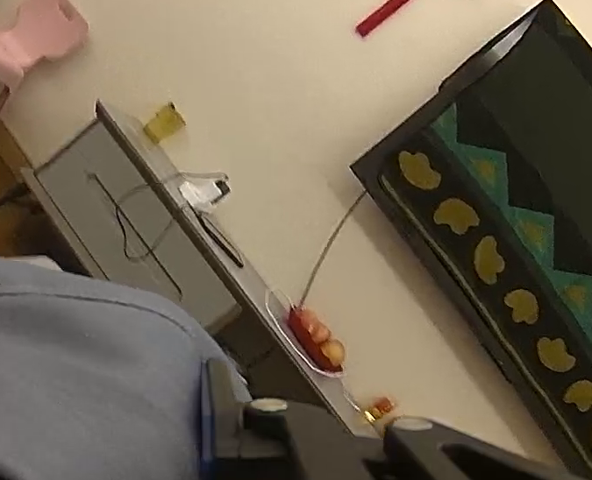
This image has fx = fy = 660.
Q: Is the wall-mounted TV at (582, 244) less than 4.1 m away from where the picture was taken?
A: Yes.
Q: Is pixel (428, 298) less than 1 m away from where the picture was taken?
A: No.
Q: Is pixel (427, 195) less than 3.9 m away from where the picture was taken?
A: Yes.
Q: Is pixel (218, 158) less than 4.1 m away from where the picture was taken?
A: Yes.
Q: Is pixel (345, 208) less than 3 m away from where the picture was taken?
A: Yes.
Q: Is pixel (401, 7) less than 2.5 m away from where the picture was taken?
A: Yes.
